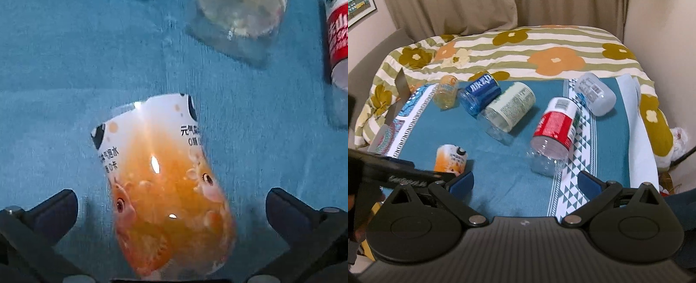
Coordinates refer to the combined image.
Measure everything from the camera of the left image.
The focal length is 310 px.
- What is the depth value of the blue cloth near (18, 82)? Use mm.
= 195
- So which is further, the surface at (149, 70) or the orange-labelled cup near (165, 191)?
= surface at (149, 70)
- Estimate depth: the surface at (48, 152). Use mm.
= 189
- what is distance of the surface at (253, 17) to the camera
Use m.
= 0.192
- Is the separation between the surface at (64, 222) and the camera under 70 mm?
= no
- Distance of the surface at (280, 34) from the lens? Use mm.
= 230
